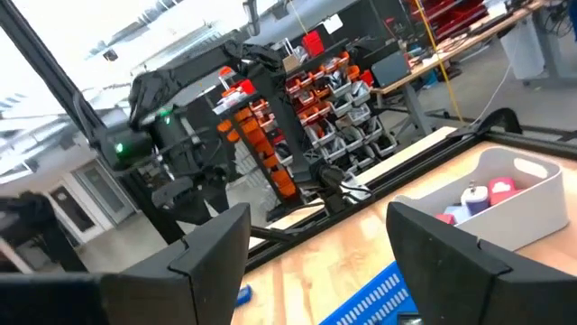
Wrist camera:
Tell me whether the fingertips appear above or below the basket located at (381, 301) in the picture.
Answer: In the picture, the fingertips are above the basket located at (381, 301).
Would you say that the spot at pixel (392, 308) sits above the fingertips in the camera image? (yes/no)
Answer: No.
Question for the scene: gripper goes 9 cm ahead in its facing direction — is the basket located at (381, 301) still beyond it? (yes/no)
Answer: Yes.
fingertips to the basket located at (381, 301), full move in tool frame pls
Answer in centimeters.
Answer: It's 11.4 cm to the right, 25.5 cm down and 20.4 cm forward in the gripper's frame.
